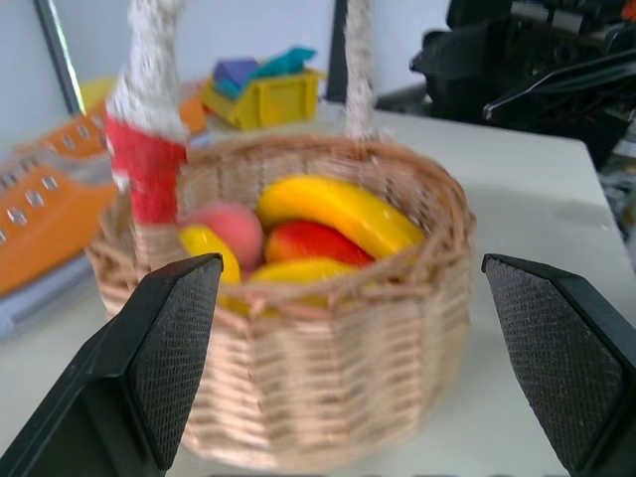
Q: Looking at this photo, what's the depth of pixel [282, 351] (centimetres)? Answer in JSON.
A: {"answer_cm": 14.7}
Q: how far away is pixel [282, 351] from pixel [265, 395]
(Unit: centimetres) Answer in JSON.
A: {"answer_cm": 2.6}
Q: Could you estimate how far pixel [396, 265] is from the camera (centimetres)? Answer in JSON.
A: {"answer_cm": 14.9}
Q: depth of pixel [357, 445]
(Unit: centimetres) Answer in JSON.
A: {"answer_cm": 18.5}
